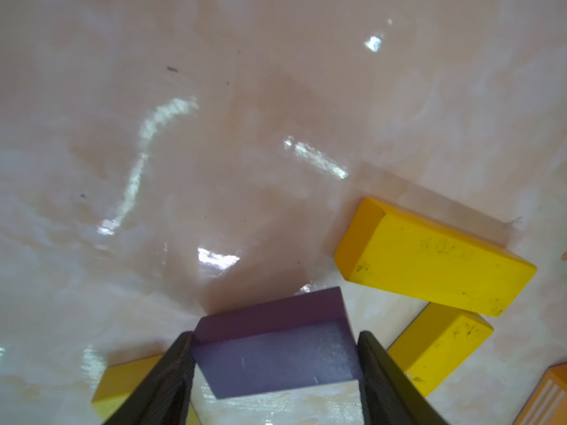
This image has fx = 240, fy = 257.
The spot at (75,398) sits 4.3 inches from the camera.
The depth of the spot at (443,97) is 3.4 inches.
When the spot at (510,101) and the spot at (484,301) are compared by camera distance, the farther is the spot at (484,301).
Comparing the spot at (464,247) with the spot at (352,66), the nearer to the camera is the spot at (352,66).
